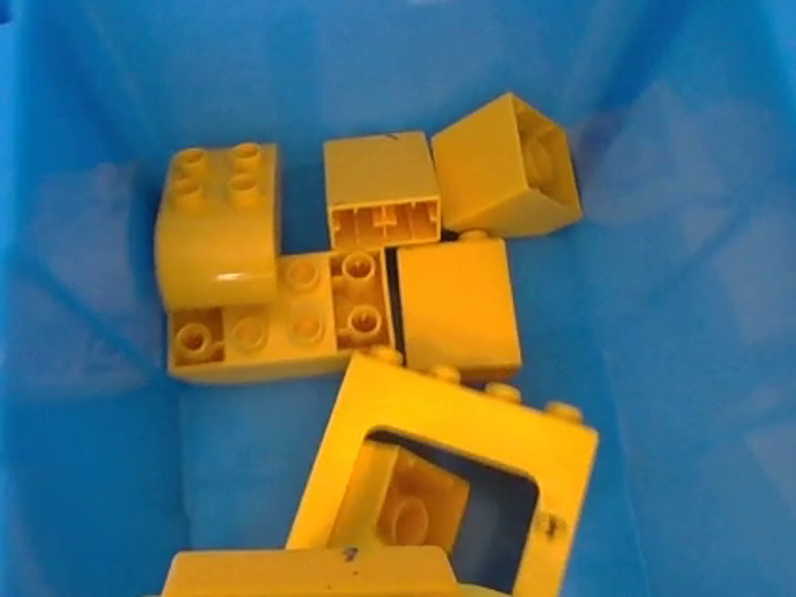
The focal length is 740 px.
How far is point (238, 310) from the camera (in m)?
0.21
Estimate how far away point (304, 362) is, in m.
0.21
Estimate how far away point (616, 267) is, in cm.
20.4
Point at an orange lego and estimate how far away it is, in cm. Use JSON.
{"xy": [217, 221], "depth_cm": 20.2}
